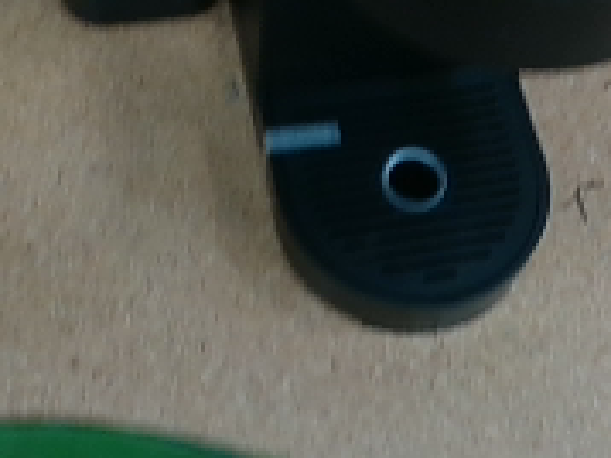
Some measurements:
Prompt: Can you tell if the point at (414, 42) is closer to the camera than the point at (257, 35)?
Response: yes

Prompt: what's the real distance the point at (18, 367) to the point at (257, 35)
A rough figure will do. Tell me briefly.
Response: Around 166 millimetres, point to point.

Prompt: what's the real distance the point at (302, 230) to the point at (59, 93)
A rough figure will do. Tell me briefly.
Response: Close to 137 millimetres.

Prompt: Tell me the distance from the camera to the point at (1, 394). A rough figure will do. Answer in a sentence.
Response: I'd say 423 millimetres.

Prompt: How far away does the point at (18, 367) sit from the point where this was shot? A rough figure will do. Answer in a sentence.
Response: The depth is 428 millimetres.

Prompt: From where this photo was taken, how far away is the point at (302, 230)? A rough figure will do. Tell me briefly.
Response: Roughly 431 millimetres from the viewpoint.

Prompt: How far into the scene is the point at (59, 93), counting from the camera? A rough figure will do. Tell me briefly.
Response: 483 millimetres.

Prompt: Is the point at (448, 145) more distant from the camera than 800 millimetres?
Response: no

